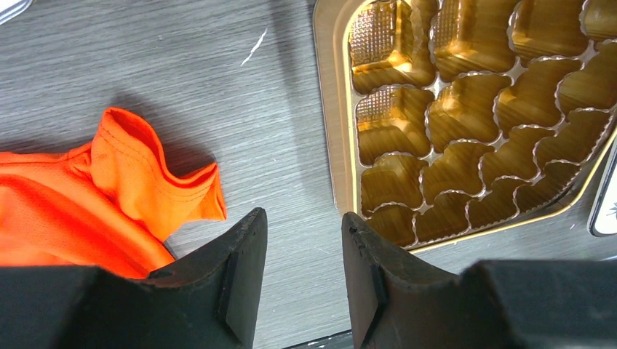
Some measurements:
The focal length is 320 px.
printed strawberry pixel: Printed strawberry not visible
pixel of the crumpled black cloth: Not in this picture
